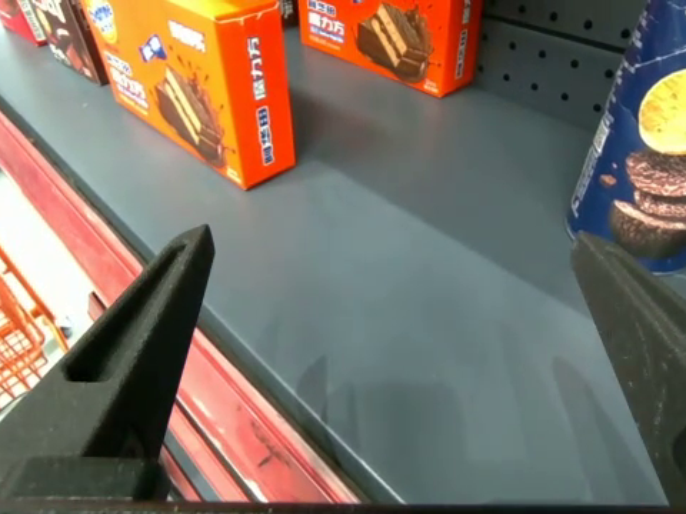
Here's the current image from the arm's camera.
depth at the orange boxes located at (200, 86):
10.7 inches
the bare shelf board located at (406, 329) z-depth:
8.6 inches
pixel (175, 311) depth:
3.8 inches
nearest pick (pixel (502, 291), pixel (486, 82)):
Pixel (502, 291)
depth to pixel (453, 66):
15.2 inches
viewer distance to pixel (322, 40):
17.8 inches
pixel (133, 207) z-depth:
11.3 inches
